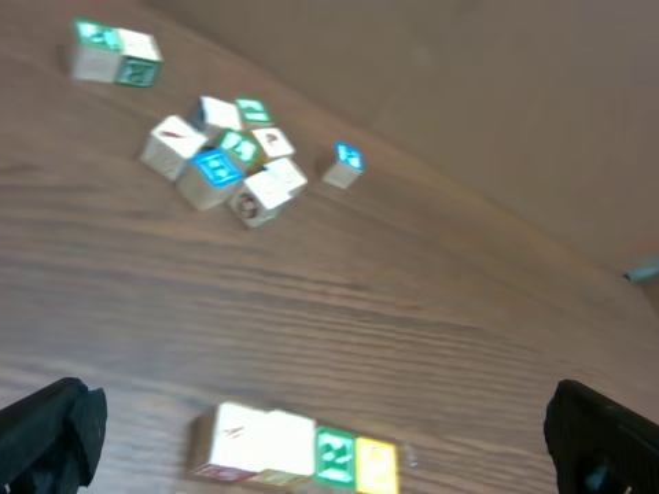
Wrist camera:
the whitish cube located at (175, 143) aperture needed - 3 cm
